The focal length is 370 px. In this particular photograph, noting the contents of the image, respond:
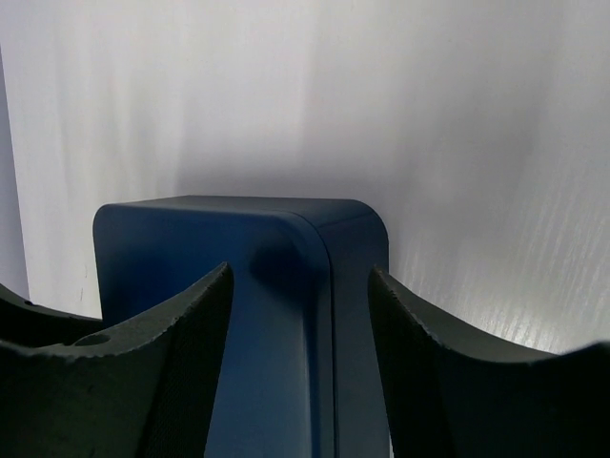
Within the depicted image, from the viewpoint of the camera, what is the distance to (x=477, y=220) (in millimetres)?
157

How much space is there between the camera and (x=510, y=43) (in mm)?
139

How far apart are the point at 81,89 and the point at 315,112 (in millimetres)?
281

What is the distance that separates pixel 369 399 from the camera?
0.586ft

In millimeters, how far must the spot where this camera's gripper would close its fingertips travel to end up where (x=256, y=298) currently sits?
22

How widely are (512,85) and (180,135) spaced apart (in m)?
0.216

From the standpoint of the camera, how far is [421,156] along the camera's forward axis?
0.167 m

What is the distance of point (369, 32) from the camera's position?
17.2 cm

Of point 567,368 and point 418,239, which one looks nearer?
point 567,368

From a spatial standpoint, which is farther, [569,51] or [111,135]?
[111,135]

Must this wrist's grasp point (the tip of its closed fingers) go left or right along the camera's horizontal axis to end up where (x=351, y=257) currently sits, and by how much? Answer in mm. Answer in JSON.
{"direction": "right", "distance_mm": 22}

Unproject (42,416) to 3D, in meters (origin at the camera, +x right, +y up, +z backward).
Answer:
(-0.033, -0.024, -0.047)

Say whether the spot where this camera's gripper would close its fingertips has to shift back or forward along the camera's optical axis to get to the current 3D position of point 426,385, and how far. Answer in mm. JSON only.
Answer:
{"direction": "back", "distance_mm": 72}

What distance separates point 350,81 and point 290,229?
0.286 feet

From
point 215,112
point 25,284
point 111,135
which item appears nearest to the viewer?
point 215,112

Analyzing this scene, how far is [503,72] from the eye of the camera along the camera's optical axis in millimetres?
142

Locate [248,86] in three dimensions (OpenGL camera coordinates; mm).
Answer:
(-35, 86, -224)

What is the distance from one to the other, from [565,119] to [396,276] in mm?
95

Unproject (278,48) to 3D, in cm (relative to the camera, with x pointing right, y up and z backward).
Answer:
(-1.5, 10.0, -20.6)

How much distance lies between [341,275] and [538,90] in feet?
0.331

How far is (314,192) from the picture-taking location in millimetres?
207

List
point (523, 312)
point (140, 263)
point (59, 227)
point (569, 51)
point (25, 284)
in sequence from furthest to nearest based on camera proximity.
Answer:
1. point (25, 284)
2. point (59, 227)
3. point (140, 263)
4. point (523, 312)
5. point (569, 51)

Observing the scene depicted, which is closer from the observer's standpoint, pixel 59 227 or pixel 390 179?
pixel 390 179

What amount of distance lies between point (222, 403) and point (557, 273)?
0.160 m

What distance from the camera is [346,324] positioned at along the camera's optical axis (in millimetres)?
157

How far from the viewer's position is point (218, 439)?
0.192 meters

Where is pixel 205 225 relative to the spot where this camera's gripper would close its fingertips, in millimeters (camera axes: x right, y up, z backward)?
(-43, 19, -21)
